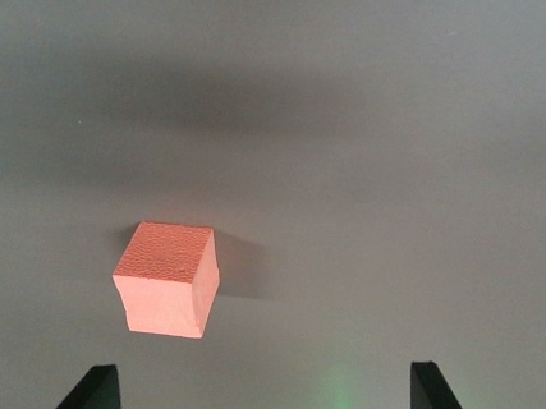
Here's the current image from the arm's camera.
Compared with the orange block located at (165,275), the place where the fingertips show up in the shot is lower.
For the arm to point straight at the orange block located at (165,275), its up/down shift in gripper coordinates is 0.024 m down.
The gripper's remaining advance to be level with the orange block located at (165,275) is 0.194 m.
